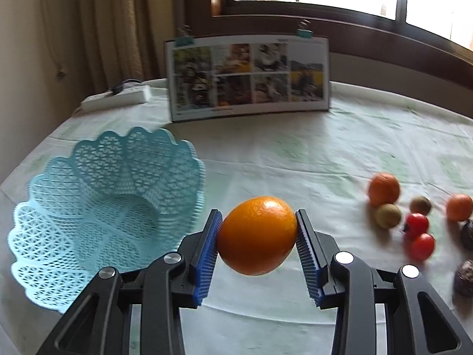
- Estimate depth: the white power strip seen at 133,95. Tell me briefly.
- Depth: 43.8 cm.
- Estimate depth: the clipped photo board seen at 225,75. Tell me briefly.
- Depth: 35.8 cm.
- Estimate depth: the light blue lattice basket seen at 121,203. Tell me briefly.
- Depth: 21.4 cm.
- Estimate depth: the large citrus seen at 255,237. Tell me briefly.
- Depth: 9.3 cm.
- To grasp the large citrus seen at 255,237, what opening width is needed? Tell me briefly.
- Around 3.4 cm across.
